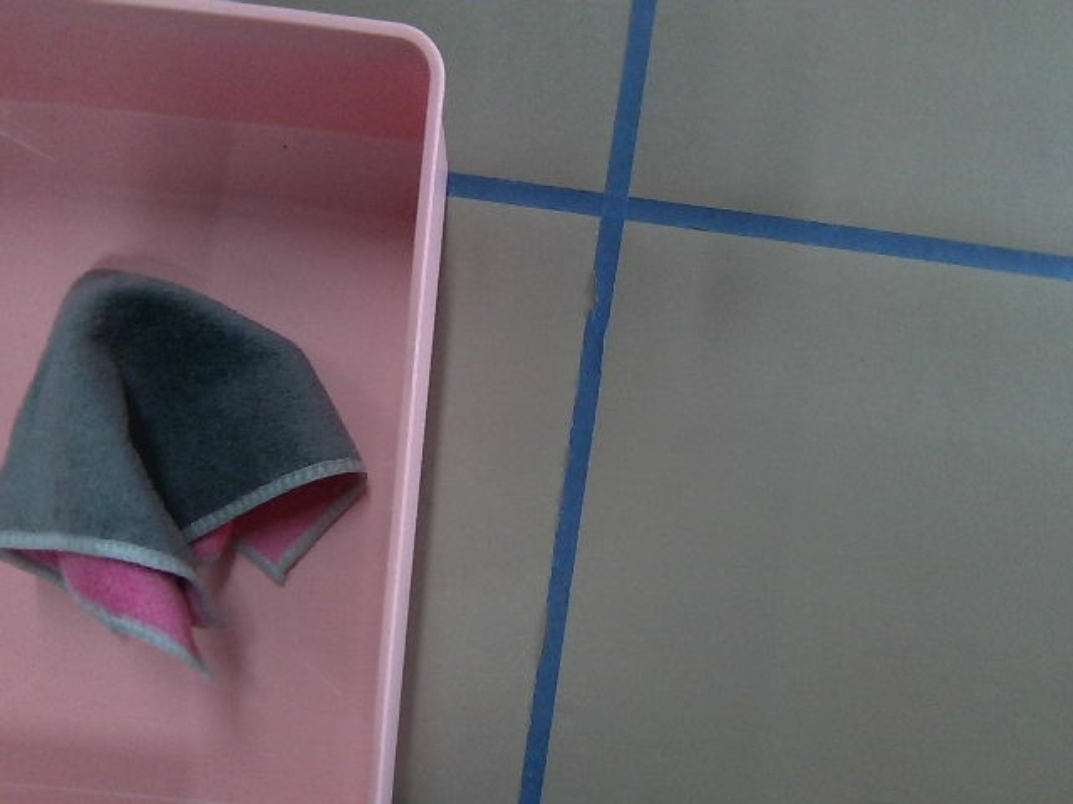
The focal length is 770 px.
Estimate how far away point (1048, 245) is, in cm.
34.6
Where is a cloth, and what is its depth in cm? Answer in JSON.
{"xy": [166, 451], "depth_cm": 32.5}
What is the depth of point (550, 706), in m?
0.36
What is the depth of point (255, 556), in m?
0.35
